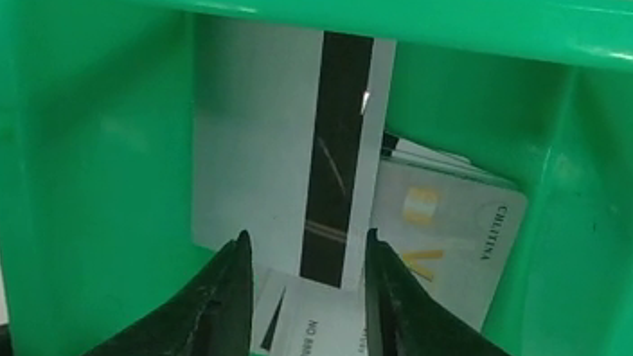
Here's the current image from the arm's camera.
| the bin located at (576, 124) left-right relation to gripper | right |
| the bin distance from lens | 7 inches |
